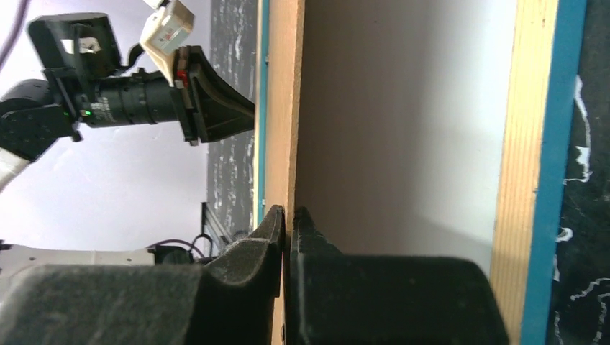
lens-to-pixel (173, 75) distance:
32.6 cm
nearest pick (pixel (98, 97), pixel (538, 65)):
pixel (538, 65)
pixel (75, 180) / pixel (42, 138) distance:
45.4 cm
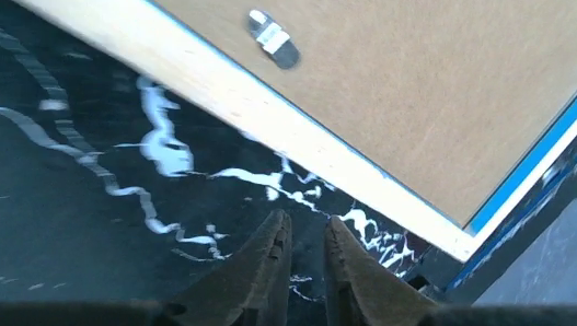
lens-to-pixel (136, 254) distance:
17.1 cm
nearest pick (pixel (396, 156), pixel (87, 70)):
pixel (87, 70)
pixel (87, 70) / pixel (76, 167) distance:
3.1 cm
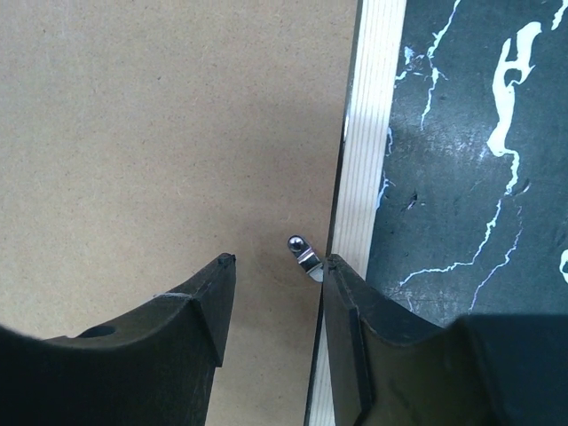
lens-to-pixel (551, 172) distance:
15.3 cm
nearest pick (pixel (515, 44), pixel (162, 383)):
pixel (162, 383)
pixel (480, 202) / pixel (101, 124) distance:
16.8 cm
